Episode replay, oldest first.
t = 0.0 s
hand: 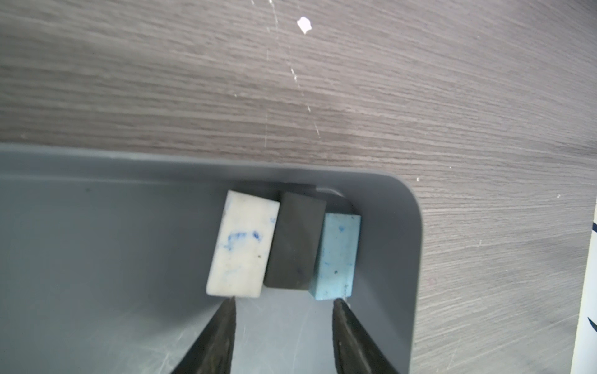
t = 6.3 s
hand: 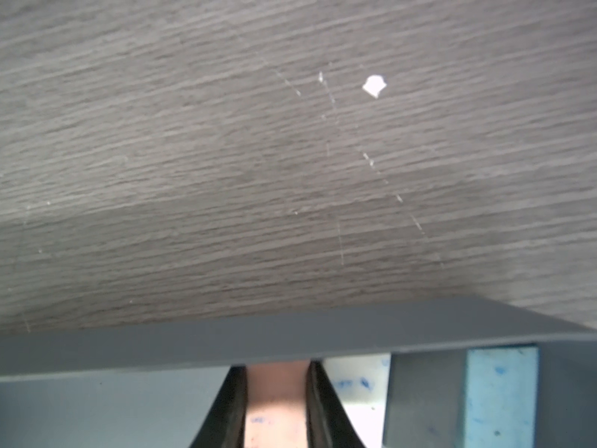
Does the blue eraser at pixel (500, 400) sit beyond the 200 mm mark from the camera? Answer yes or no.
No.
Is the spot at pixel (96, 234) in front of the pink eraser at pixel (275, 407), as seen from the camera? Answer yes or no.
No.
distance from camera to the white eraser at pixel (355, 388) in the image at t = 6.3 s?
95 mm.
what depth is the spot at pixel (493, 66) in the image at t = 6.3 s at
93 mm.
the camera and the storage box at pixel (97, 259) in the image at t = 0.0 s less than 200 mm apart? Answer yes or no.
Yes.
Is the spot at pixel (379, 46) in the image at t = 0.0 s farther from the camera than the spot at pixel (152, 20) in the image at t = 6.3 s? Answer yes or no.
Yes.
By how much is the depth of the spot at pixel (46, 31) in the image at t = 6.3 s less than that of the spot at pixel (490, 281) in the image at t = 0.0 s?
88 mm.
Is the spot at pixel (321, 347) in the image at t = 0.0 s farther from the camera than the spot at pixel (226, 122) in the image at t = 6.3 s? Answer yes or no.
Yes.
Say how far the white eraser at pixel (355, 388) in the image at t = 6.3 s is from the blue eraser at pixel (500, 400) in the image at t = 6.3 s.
50 mm.
